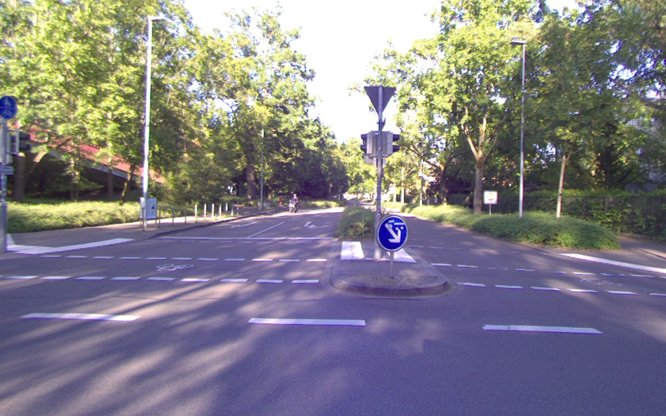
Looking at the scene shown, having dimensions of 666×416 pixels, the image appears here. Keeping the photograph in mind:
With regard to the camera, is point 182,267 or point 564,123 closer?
point 182,267

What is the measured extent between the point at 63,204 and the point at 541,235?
19098mm

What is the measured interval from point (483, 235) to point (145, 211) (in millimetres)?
14448

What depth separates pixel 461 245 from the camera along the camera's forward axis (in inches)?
586

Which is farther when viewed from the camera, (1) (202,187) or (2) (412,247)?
(1) (202,187)

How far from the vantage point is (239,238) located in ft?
49.9

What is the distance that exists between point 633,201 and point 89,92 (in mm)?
23876

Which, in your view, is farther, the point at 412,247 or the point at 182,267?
the point at 412,247

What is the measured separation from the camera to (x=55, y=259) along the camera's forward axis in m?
10.5

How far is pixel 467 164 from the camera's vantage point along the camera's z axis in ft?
158

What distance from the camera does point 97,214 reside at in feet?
66.0

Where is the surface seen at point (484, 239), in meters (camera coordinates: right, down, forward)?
(5.83, 1.16, 17.48)

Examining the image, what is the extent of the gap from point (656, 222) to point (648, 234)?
2.28 ft

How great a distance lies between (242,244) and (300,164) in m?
54.3

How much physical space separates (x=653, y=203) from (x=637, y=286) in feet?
39.0

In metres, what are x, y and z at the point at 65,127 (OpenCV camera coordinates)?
(-11.74, -3.41, 20.23)

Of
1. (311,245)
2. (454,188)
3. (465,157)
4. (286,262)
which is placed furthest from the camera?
(454,188)

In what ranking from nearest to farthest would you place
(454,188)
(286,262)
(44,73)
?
1. (286,262)
2. (44,73)
3. (454,188)

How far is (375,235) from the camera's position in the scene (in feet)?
26.7

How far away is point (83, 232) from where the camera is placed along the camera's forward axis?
50.6 feet

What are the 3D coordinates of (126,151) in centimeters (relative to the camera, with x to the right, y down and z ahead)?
(-1158, -306, 2584)

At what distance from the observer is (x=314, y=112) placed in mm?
54638

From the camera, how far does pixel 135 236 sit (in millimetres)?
15272
